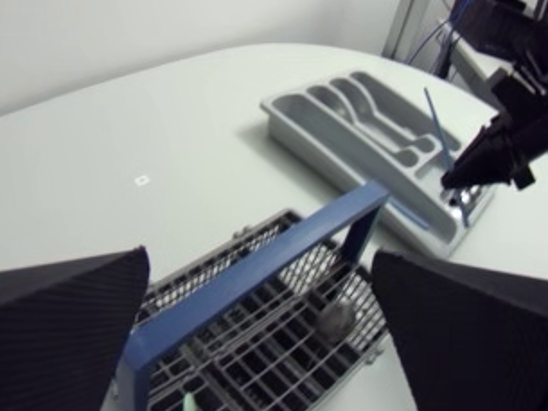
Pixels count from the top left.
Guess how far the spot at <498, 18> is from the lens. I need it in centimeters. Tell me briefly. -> Somewhere near 113.0 cm.
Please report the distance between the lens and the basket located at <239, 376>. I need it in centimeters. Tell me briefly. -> About 26.6 cm.
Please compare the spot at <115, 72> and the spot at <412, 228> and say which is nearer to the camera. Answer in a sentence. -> The spot at <412, 228> sits closer.
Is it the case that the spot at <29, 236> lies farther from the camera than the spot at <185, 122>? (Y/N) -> N
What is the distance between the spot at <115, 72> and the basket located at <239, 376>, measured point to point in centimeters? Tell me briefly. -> Roughly 63.3 cm.
